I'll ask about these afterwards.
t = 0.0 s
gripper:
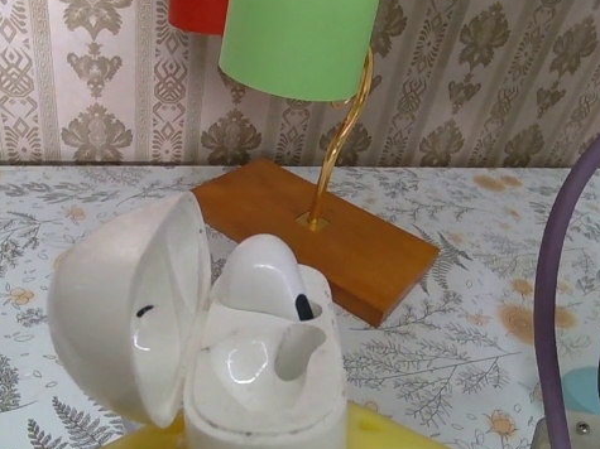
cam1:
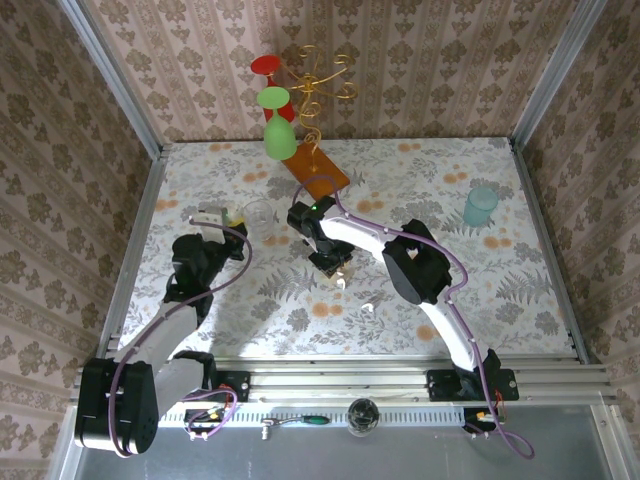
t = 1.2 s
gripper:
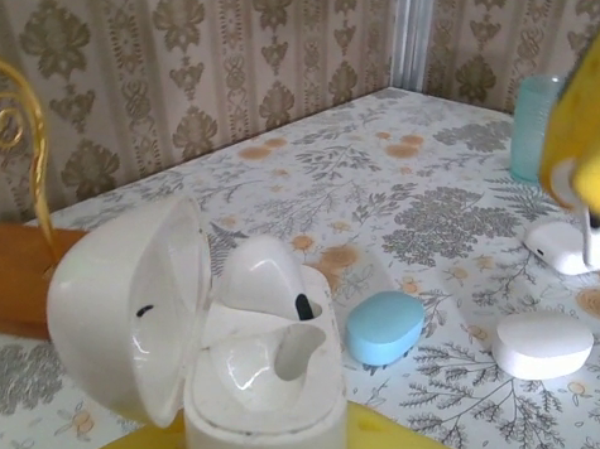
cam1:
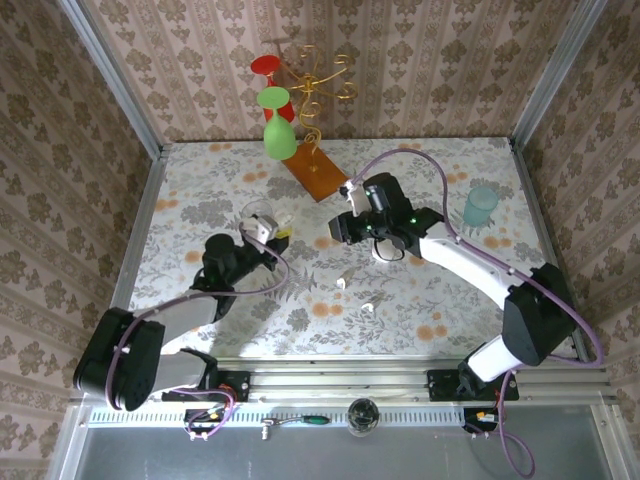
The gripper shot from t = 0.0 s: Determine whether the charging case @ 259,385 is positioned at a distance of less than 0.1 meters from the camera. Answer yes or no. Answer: Yes.
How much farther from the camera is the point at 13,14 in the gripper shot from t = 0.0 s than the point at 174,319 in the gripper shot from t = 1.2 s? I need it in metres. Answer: 0.344 meters.
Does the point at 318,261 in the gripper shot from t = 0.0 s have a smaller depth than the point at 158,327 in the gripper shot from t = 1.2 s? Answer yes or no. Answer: No.
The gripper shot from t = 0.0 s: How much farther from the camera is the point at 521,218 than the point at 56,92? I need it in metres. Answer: 0.128 meters.
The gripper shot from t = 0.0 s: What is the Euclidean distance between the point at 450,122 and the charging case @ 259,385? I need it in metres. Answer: 0.636 meters.
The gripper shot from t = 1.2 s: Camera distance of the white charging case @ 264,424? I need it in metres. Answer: 0.052 meters.
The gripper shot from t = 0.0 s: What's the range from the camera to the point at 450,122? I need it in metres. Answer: 0.646 meters.
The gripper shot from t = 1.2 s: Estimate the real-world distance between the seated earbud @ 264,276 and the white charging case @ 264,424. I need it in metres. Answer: 0.027 meters.
